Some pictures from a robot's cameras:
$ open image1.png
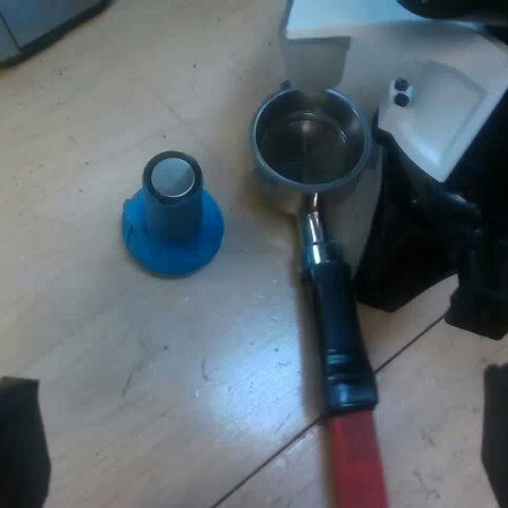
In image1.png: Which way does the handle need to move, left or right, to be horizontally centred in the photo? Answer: left
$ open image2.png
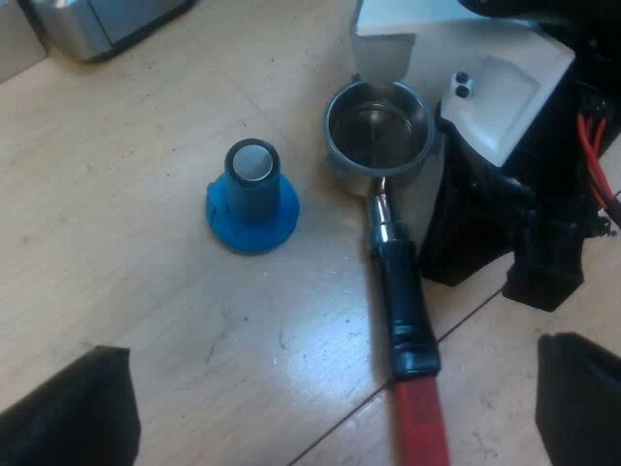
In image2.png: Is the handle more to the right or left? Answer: right
